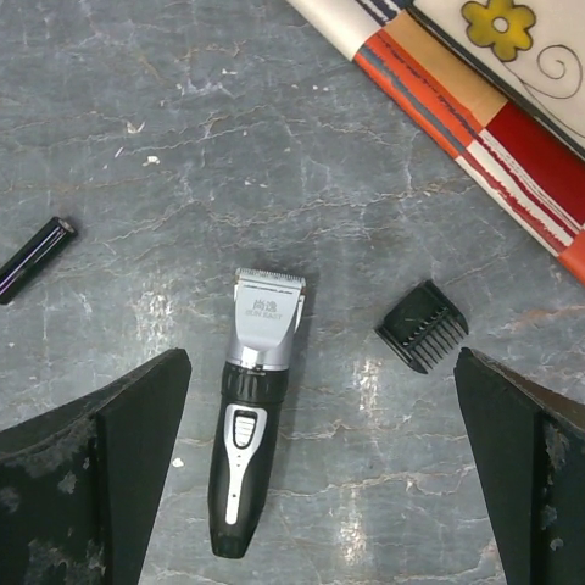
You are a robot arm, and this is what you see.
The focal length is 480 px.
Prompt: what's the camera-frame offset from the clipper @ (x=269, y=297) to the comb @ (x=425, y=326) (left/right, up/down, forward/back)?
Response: Right 99 millimeters / down 18 millimeters / forward 21 millimeters.

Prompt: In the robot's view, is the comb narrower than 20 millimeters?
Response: Nope.

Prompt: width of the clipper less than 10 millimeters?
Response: Nope.

